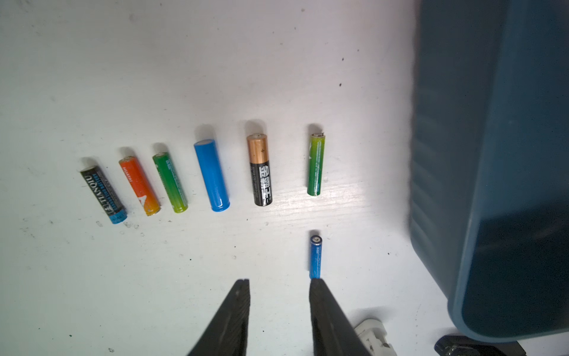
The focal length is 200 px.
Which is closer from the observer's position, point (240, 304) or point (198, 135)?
point (240, 304)

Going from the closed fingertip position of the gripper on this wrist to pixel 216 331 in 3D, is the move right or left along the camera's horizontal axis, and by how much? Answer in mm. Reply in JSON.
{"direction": "left", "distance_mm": 21}

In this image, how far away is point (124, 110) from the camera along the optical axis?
0.13m

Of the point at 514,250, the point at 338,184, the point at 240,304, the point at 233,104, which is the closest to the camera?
the point at 240,304

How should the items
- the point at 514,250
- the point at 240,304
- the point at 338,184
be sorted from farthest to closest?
the point at 514,250 > the point at 338,184 > the point at 240,304

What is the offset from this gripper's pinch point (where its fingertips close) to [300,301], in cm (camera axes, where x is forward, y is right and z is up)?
(11.5, 1.9, -7.4)

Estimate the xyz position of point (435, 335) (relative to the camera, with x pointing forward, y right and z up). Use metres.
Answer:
(0.245, 0.189, -0.185)

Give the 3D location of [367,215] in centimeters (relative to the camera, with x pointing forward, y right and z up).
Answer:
(16.9, 7.2, -3.2)

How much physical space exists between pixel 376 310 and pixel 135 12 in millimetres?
312

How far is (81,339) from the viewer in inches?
8.73

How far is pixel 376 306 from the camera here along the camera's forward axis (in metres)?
0.22

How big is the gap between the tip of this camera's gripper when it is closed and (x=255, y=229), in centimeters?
8.0

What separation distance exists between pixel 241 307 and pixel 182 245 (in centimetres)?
12.1

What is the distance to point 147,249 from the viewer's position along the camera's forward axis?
17.6 centimetres

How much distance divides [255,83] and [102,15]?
8.9 centimetres

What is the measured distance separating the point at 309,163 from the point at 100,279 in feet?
0.72

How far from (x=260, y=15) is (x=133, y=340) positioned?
325 mm

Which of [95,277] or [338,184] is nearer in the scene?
[338,184]

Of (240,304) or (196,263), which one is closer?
(240,304)

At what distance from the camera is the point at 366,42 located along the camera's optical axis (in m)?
0.12

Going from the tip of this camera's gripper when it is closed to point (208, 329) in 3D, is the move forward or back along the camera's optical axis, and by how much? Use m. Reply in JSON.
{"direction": "back", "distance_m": 0.030}

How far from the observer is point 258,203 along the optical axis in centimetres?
14.7

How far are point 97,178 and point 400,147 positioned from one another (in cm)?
21.8

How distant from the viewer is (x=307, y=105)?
13.2 centimetres

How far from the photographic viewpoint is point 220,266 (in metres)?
0.19

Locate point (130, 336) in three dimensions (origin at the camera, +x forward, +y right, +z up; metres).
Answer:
(0.223, -0.170, -0.170)

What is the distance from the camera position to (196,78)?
0.12 metres
